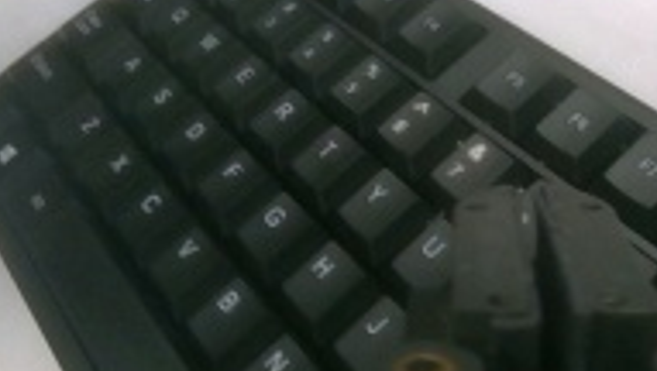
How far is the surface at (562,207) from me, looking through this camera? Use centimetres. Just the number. 9.2
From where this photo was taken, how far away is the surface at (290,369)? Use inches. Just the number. 5.8
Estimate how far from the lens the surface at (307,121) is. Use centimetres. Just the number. 18.1
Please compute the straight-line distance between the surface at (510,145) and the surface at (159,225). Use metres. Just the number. 0.083
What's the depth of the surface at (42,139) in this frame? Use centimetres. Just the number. 21.9
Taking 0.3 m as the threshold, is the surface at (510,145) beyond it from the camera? nope
